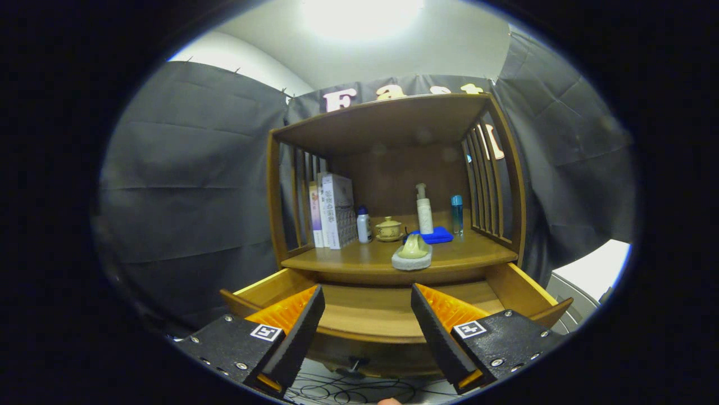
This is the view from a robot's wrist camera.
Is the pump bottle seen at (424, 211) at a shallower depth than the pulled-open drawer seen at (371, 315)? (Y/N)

N.

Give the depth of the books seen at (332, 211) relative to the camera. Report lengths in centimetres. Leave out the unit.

53.7

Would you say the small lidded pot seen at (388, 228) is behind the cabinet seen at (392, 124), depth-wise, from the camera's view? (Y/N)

Y.

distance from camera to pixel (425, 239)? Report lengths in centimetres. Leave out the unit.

49.2

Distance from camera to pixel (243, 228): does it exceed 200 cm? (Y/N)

N.

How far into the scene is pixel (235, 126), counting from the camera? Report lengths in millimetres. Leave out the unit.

840

